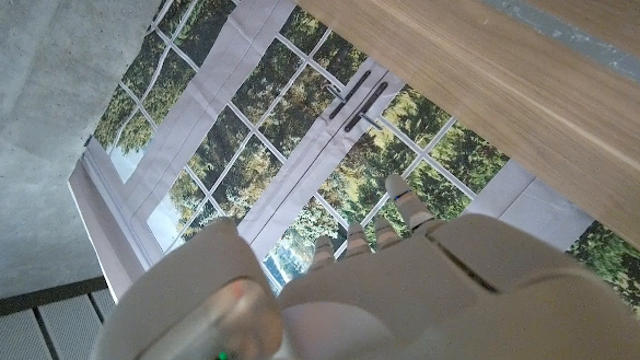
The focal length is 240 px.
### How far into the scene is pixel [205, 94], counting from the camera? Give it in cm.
67.6 cm.

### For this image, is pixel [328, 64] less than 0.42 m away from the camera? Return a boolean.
False

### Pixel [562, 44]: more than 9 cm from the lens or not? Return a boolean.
True

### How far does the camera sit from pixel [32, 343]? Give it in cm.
100.7 cm.

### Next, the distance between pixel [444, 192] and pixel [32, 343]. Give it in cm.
168.8 cm.

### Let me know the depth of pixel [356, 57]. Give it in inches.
21.6 in.

